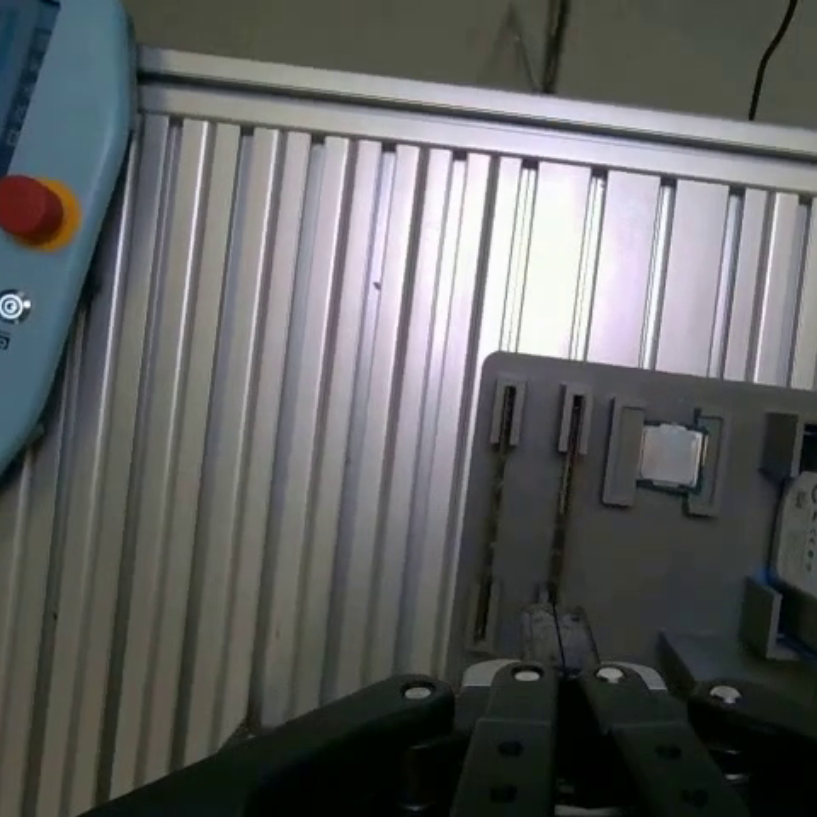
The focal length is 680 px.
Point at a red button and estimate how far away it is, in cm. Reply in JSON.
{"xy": [24, 208], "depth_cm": 32.1}
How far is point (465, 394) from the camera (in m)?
0.380
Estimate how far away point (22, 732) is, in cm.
37.8
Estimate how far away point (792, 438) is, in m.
0.339
